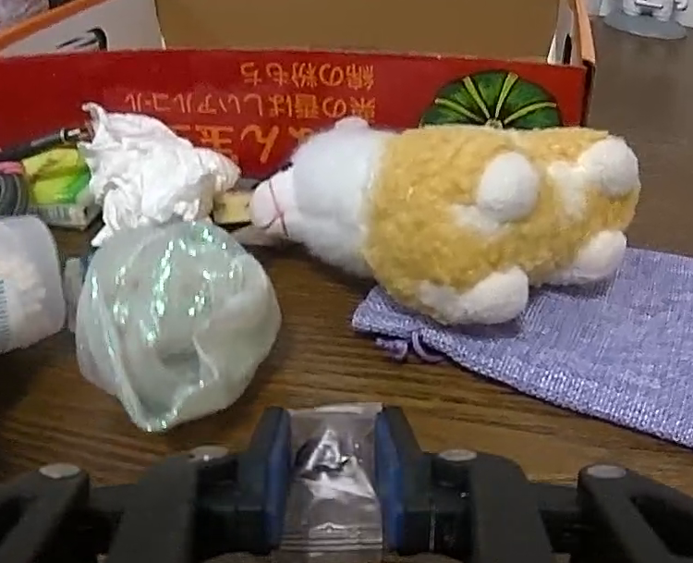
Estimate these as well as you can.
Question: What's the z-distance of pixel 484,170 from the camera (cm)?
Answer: about 19.8 centimeters

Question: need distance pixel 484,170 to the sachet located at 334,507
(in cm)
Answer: about 11.6 centimeters

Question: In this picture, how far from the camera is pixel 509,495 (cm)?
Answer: about 8.5 centimeters

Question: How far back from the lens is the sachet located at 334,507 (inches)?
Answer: about 4.7 inches

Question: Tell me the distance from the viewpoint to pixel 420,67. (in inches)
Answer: about 10.8 inches

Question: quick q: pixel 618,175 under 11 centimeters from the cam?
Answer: no

